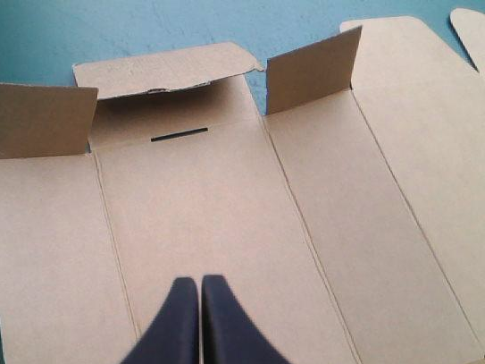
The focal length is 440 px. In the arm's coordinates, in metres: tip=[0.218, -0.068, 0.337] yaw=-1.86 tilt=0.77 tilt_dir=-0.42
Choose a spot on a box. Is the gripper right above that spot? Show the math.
Box: at (335, 205)
Spot straight below the gripper: (159, 358)
Offset right in the image ≈ 0.170 m
Offset up in the image ≈ 0.137 m
Image right, in the arm's axes = (cos(yaw), sin(yaw)) = (cos(-1.86), sin(-1.86)) = (-0.285, -0.958)
Image up, in the arm's axes = (-sin(yaw), cos(yaw)) = (0.958, -0.285)
Move = offset right × image right + offset up × image up = 0.170 × (-0.285, -0.958) + 0.137 × (0.958, -0.285) = (0.083, -0.202) m
New position = tip + move = (0.218, -0.068) + (0.083, -0.202) = (0.301, -0.270) m
Distance to move = √(0.083² + (-0.202)²) = 0.218 m
Lined up (within 0.02 m)? 0.218 ≥ 0.02, so no
